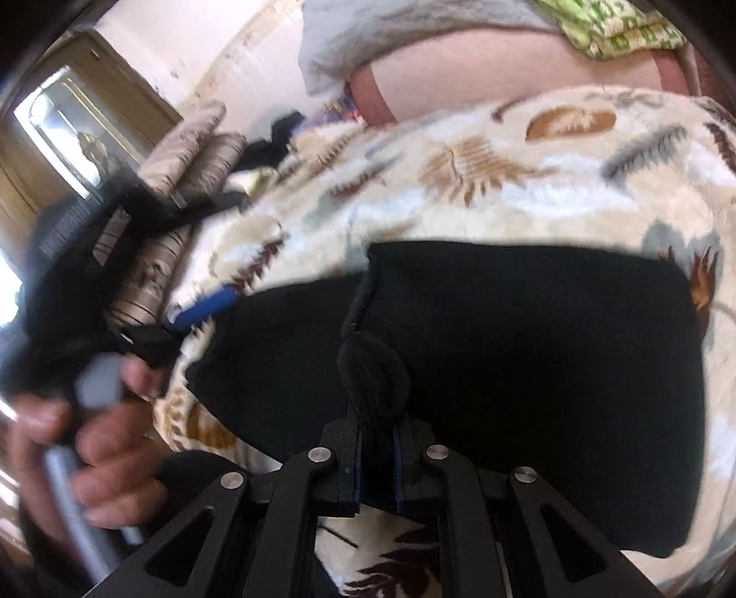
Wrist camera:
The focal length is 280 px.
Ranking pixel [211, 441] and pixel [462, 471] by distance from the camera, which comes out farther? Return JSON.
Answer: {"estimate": "pixel [211, 441]"}
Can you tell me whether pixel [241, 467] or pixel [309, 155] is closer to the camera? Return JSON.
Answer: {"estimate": "pixel [241, 467]"}
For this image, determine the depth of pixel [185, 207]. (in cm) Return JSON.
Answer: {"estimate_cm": 10.3}
